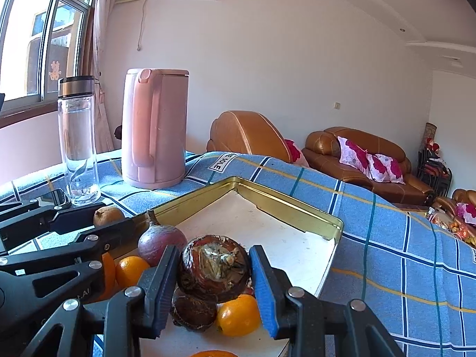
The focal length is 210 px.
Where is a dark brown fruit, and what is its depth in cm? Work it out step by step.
Pixel: (214, 268)
Endpoints: (181, 259), (248, 277)
Size in the image = √((248 − 181)² + (277 − 259)²) = 69 px
Actual size ≈ 3.6 cm
Distance = focal length × actual size / size in the image = 210 × 3.6 / 69 = 11.0 cm
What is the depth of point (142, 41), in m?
1.858
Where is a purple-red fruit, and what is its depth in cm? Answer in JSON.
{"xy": [158, 236], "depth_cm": 19.7}
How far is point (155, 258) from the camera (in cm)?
19.0
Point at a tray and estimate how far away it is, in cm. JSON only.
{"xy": [299, 236], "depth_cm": 29.3}
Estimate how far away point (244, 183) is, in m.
0.350
